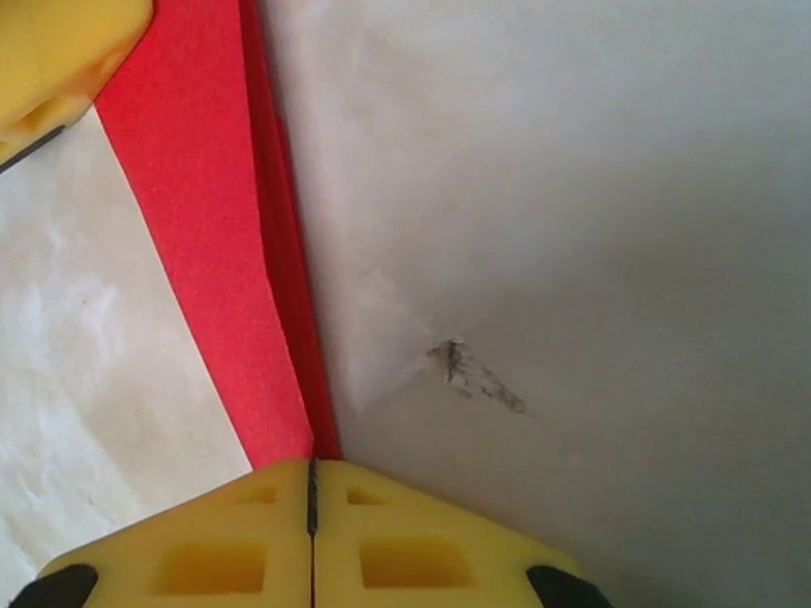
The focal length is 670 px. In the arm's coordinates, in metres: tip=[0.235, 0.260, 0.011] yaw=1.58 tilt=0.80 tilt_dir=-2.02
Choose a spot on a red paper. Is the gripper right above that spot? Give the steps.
Red paper: pixel (195, 127)
Where the gripper would land: (332, 486)
Gap right in the image ≈ -0.026 m
Gap up in the image ≈ 0.051 m
Image right, in the arm's axes = (cos(yaw), sin(yaw)) = (cos(1.58), sin(1.58)) = (-0.009, 1.000)
Image up, in the arm's axes = (-sin(yaw), cos(yaw)) = (-1.000, -0.009)
Move = gap right × image right + gap up × image up = -0.026 × (-0.009, 1.000) + 0.051 × (-1.000, -0.009) = (-0.051, -0.026) m
Target = tip + move = (0.235, 0.260) + (-0.051, -0.026) = (0.184, 0.234) m
Distance to move = √((-0.051)² + (-0.026)²) = 0.057 m
Lined up (within 0.02 m)? 0.057 ≥ 0.02, so no
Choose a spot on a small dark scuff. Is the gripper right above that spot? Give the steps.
Small dark scuff: pixel (460, 370)
Where the gripper would land: (332, 486)
Gap right in the image ≈ 0.019 m
Gap up in the image ≈ 0.022 m
Image right, in the arm's axes = (cos(yaw), sin(yaw)) = (cos(1.58), sin(1.58)) = (-0.009, 1.000)
Image up, in the arm's axes = (-sin(yaw), cos(yaw)) = (-1.000, -0.009)
Move = gap right × image right + gap up × image up = 0.019 × (-0.009, 1.000) + 0.022 × (-1.000, -0.009) = (-0.022, 0.019) m
Target = tip + move = (0.235, 0.260) + (-0.022, 0.019) = (0.213, 0.279) m
Distance to move = √((-0.022)² + 0.019²) = 0.029 m
Lined up (within 0.02 m)? 0.029 ≥ 0.02, so no
